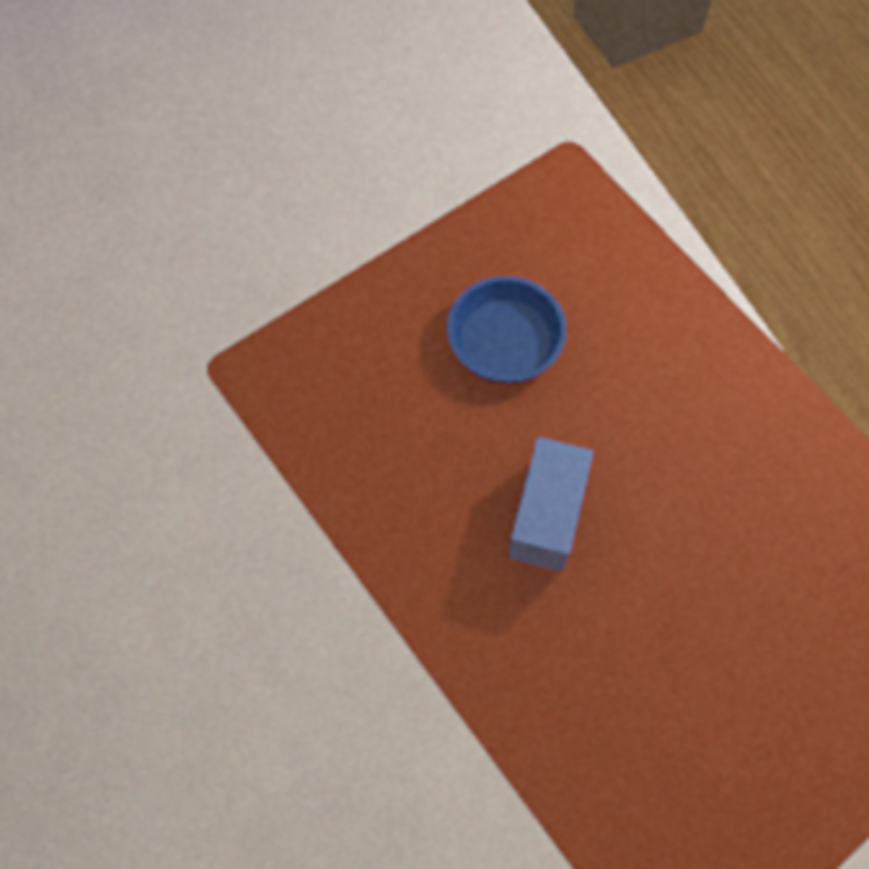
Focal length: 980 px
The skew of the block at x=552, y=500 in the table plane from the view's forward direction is 18°.
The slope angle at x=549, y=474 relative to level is 0°.
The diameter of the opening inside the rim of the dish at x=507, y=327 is 9 cm.
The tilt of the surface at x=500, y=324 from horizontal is 0°.
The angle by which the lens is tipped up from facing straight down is 23°.
